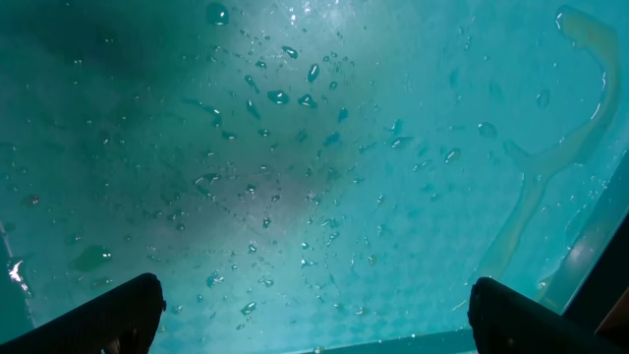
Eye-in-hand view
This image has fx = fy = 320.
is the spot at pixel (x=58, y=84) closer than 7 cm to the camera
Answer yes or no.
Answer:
no
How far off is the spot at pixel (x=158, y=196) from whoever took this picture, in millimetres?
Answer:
162
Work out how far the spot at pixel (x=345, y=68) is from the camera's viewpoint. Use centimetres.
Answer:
15.7
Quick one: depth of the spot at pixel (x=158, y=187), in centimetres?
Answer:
16.0
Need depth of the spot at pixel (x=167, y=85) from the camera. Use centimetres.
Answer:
14.0
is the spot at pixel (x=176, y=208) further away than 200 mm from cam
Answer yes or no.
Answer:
no
